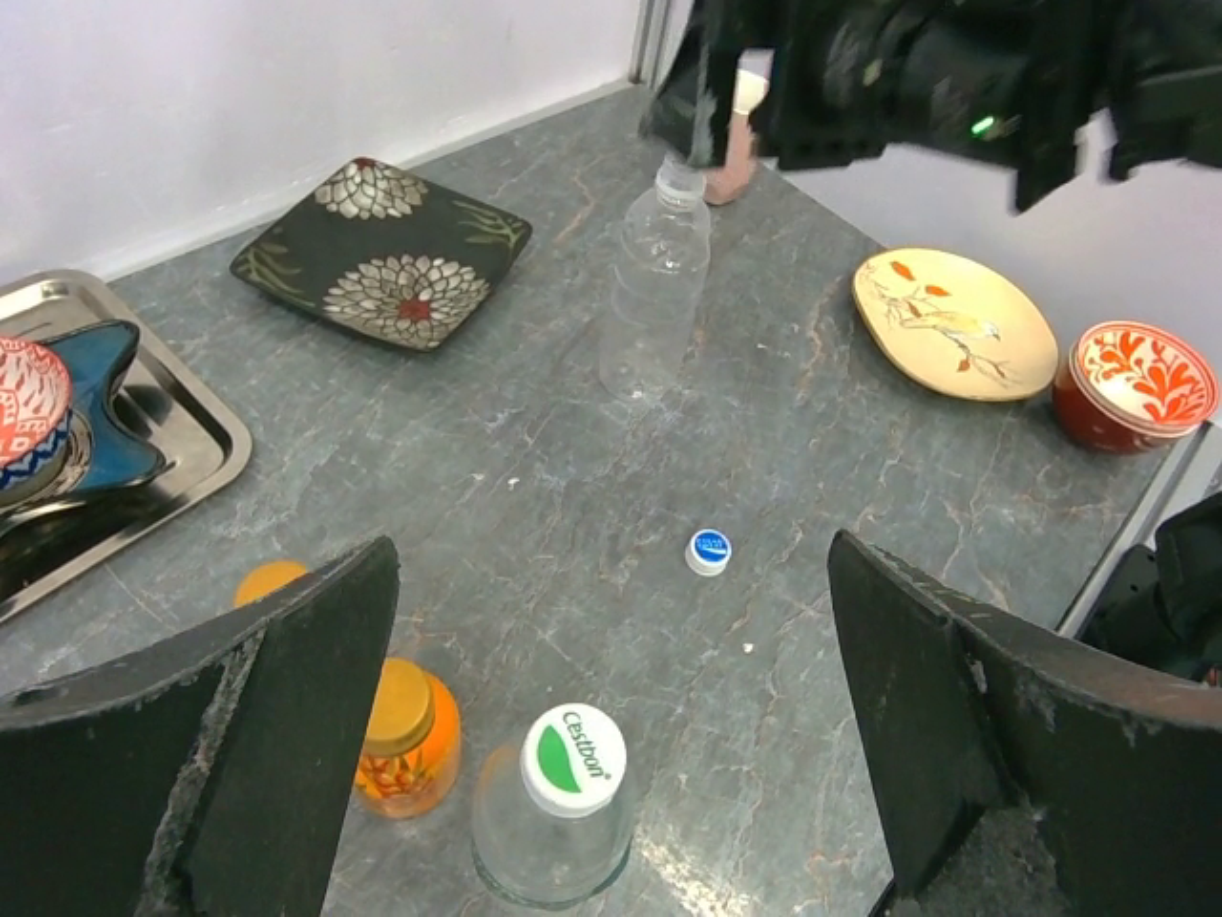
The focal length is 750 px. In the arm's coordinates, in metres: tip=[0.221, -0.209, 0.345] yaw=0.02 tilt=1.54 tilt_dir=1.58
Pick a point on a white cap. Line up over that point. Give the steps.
White cap: at (575, 755)
Where the gripper would land: (568, 726)
Gap right in the picture ~ 0.002 m
Gap up in the picture ~ -0.008 m
Picture right, in the arm's axes = (cos(yaw), sin(yaw)) = (cos(0.02), sin(0.02)) = (1.000, 0.020)
Picture up, in the arm's axes = (-sin(yaw), cos(yaw)) = (-0.020, 1.000)
Move = gap right * picture right + gap up * picture up = 0.002 * (1.000, 0.020) + (-0.008) * (-0.020, 1.000) = (0.002, -0.008) m
Target = tip + move = (0.221, -0.209) + (0.002, -0.008) = (0.223, -0.217) m
Distance to move = sqrt(0.002**2 + (-0.008)**2) = 0.008 m
Already lined up (within 0.02 m)? 0.008 < 0.02, so yes
